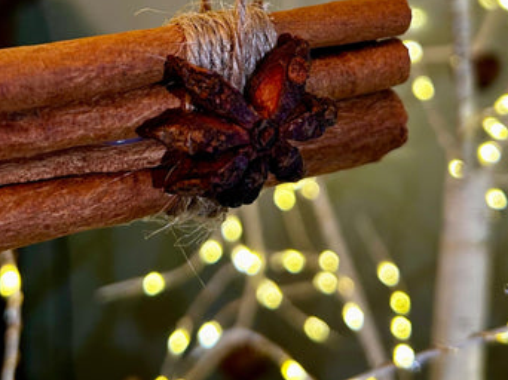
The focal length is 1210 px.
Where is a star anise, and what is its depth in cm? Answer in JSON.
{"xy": [238, 126], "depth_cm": 20.3}
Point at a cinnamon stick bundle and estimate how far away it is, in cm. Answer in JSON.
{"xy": [101, 103], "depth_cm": 20.5}
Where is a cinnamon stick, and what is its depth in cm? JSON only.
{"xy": [137, 189], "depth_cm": 20.9}
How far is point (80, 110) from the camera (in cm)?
20.3
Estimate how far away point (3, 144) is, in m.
0.196
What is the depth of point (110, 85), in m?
0.201
